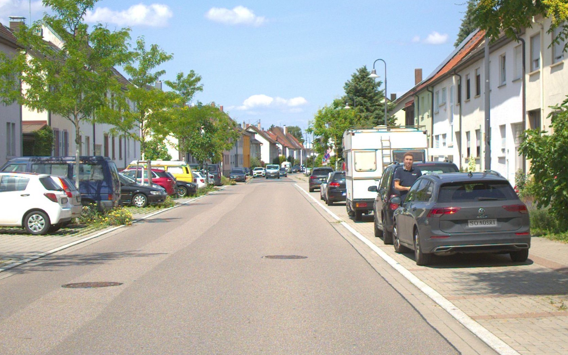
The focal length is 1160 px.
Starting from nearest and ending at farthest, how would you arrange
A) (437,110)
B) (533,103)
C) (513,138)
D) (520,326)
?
1. (520,326)
2. (533,103)
3. (513,138)
4. (437,110)

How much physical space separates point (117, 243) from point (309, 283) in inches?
406

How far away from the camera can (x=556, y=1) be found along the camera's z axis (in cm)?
1179

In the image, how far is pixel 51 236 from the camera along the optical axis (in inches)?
1102

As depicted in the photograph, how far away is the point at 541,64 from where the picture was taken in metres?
42.1

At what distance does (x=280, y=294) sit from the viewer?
1488 cm

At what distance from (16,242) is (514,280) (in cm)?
1276

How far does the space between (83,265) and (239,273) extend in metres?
3.17

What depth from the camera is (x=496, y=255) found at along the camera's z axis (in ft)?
56.9

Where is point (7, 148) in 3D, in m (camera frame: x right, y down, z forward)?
(-12.26, -1.29, 51.46)

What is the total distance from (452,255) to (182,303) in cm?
537

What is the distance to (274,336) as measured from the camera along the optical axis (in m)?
11.0

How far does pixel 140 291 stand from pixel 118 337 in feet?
14.1

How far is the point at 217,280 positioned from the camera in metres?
16.7

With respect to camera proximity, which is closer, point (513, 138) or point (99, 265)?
point (99, 265)

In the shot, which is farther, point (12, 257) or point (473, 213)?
point (12, 257)

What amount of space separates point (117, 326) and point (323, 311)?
2.59m

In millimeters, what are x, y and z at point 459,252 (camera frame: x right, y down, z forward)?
(2632, 1107, 17395)

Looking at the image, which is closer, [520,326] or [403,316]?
[520,326]

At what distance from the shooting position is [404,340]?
10863 millimetres

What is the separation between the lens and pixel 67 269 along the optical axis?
1880 centimetres

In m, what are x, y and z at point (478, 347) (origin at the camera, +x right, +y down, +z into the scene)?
(1.76, 1.52, 10.50)

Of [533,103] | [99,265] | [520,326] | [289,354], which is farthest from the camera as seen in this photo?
[533,103]
